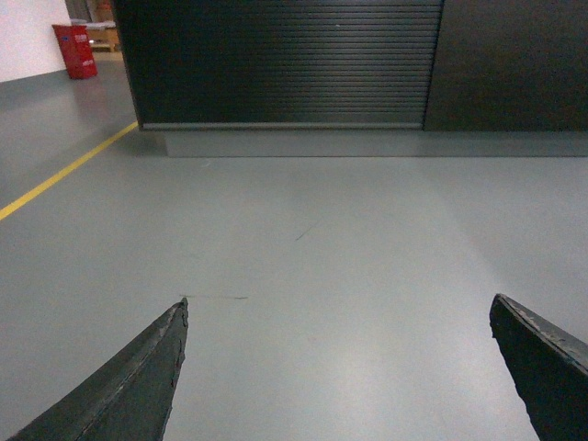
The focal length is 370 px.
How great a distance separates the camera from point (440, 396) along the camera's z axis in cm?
73.0

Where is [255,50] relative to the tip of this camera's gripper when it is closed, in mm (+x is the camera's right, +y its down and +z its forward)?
(-203, -772, 1456)

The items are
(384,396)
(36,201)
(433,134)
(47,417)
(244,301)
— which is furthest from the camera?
(433,134)

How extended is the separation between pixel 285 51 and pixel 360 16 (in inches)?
13.18

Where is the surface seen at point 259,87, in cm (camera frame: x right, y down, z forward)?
(-18.6, -62.0, 162.9)

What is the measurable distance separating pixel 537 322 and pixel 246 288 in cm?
94.6

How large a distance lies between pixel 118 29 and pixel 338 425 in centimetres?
164.3

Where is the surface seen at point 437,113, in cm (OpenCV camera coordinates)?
(61.4, -51.7, 166.1)

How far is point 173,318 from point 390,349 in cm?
81.1

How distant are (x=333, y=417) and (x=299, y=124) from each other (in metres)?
1.31

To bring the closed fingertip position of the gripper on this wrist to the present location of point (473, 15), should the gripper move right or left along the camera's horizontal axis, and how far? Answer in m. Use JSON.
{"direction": "right", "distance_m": 0.680}

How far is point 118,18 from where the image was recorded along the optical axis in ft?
4.86

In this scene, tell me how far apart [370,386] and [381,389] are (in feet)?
0.07

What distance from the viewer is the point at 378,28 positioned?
4.965 feet

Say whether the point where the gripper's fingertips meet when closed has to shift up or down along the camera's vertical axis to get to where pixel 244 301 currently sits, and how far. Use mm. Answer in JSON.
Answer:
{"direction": "down", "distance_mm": 171}

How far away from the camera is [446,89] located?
1.61 meters

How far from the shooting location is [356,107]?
166.5 centimetres

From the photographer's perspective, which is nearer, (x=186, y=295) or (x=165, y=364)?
(x=165, y=364)

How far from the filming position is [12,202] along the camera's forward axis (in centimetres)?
145.4

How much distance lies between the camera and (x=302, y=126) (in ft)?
5.61

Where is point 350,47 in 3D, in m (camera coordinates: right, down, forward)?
(0.206, -0.761, 1.548)

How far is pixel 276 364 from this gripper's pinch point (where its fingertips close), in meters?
0.75

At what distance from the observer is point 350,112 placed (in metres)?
1.68

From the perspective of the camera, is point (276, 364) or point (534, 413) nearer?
point (534, 413)

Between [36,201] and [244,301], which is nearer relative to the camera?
[244,301]

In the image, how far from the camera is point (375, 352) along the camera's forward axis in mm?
822

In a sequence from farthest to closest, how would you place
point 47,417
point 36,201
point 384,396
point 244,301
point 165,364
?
point 36,201 → point 244,301 → point 384,396 → point 165,364 → point 47,417
